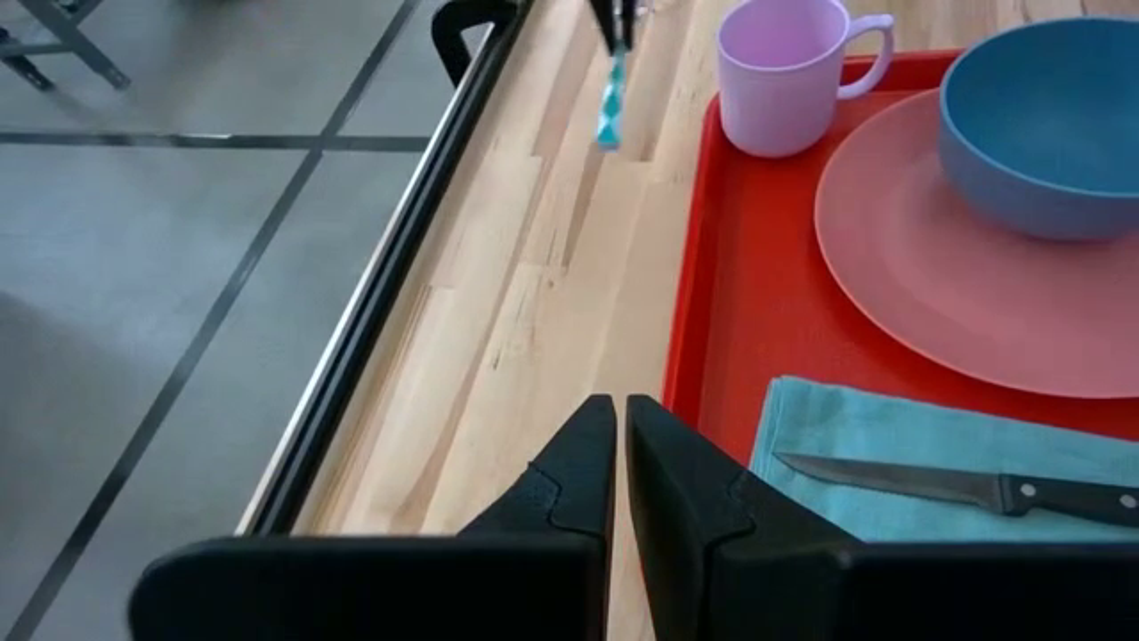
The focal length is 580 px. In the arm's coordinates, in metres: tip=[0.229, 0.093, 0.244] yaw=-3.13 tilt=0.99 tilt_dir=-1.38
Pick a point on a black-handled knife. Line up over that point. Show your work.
Black-handled knife: at (1009, 495)
Going straight down, the gripper lands at: (720, 623)
Gap right in the picture: about 0.154 m
Gap up in the picture: about 0.051 m
Picture right, in the arm's axes = (cos(yaw), sin(yaw)) = (cos(-3.13), sin(-3.13)) = (-1.000, -0.012)
Picture up, in the arm's axes = (-sin(yaw), cos(yaw)) = (0.012, -1.000)
Move = gap right * picture right + gap up * picture up = 0.154 * (-1.000, -0.012) + 0.051 * (0.012, -1.000) = (-0.153, -0.053) m
Goal = tip + move = (0.229, 0.093) + (-0.153, -0.053) = (0.076, 0.040) m
Distance to move = sqrt((-0.153)^2 + (-0.053)^2) = 0.162 m
Lined up before the move (within 0.02 m)? 0.162 >= 0.02, so no
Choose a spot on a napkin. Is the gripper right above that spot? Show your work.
Napkin: at (837, 421)
Going straight down, the gripper lands at: (720, 623)
Gap right in the picture: about 0.082 m
Gap up in the picture: about 0.102 m
Picture right, in the arm's axes = (cos(yaw), sin(yaw)) = (cos(-3.13), sin(-3.13)) = (-1.000, -0.012)
Picture up, in the arm's axes = (-sin(yaw), cos(yaw)) = (0.012, -1.000)
Move = gap right * picture right + gap up * picture up = 0.082 * (-1.000, -0.012) + 0.102 * (0.012, -1.000) = (-0.081, -0.103) m
Goal = tip + move = (0.229, 0.093) + (-0.081, -0.103) = (0.148, -0.010) m
Distance to move = sqrt((-0.081)^2 + (-0.103)^2) = 0.131 m
Lined up (within 0.02 m)? 0.131 >= 0.02, so no
